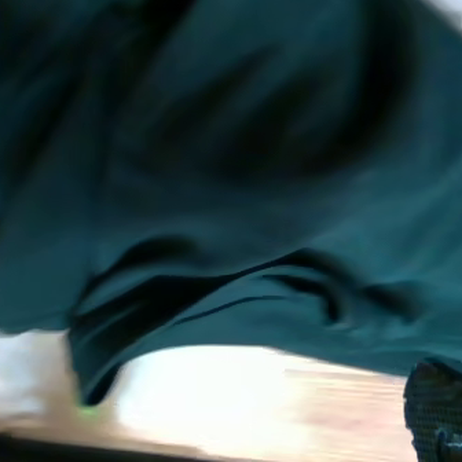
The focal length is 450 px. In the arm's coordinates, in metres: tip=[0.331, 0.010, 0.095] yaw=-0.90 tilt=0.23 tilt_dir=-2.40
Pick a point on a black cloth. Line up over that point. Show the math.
Black cloth: pixel (234, 160)
Spot straight below the gripper: (192, 156)
Offset right in the picture ≈ 0.015 m
Offset up in the picture ≈ -0.003 m
Picture right, in the arm's axes = (cos(yaw), sin(yaw)) = (cos(-0.90), sin(-0.90)) = (0.622, -0.783)
Picture up, in the arm's axes = (-sin(yaw), cos(yaw)) = (0.783, 0.622)
Move = offset right × picture right + offset up × picture up = 0.015 × (0.622, -0.783) + (-0.003) × (0.783, 0.622) = (0.007, -0.014) m
New position = tip + move = (0.331, 0.010) + (0.007, -0.014) = (0.338, -0.004) m
Distance to move = √(0.007² + (-0.014)²) = 0.016 m
Already lined up (within 0.02 m)? 0.016 < 0.02, so yes
